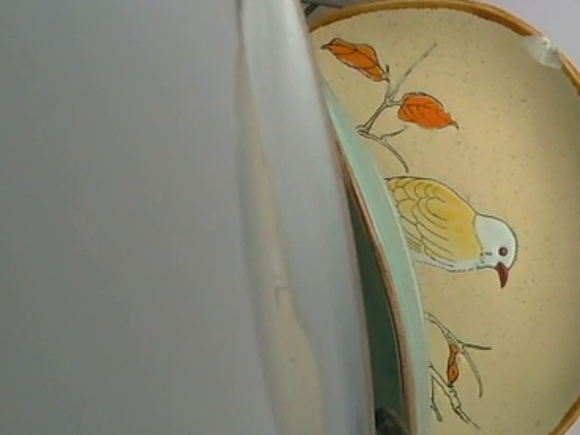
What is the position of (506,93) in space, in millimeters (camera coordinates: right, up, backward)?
(80, 46, -226)

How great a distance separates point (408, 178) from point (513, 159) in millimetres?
48

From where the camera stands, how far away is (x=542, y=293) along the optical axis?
0.23 meters

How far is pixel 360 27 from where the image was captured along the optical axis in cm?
26.0

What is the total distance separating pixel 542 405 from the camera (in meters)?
0.23

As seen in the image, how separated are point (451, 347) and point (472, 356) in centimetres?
1.0

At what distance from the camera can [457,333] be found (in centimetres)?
25.9

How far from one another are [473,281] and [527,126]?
6.7cm

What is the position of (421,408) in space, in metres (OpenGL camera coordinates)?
(0.032, -0.047, -0.151)

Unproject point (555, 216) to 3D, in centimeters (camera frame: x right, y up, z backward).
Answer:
(9.5, 0.0, -21.9)

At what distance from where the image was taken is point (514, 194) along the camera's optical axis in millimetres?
233

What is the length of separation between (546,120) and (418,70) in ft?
0.20

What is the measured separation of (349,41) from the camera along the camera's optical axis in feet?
0.88

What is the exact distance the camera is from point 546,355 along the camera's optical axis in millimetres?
226

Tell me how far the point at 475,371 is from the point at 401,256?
13.0 cm

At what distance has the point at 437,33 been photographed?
0.782ft

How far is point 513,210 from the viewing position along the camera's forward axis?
234 mm
